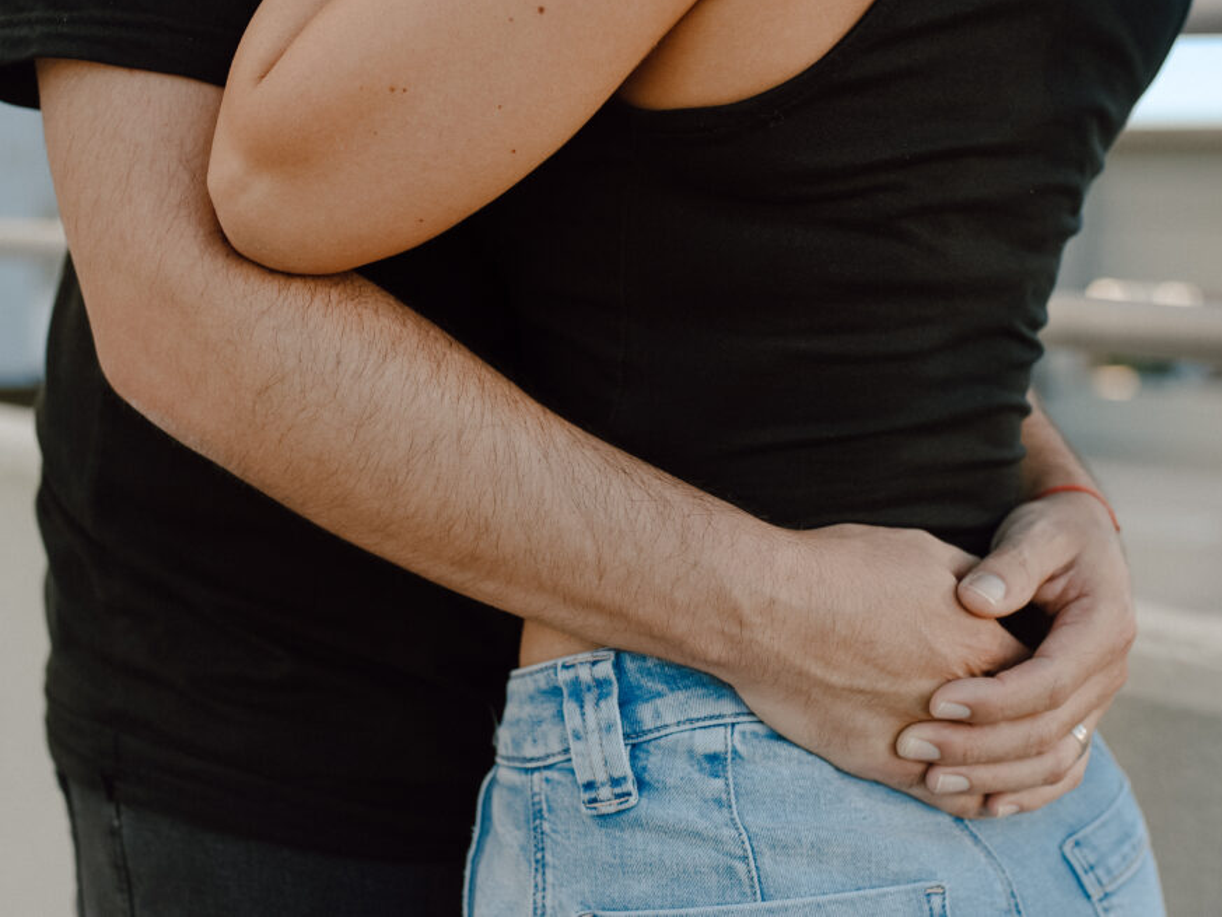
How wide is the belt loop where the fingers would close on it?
18 mm
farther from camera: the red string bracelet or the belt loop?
the red string bracelet
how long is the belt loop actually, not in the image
55 mm
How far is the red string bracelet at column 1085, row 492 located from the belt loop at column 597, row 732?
254 mm
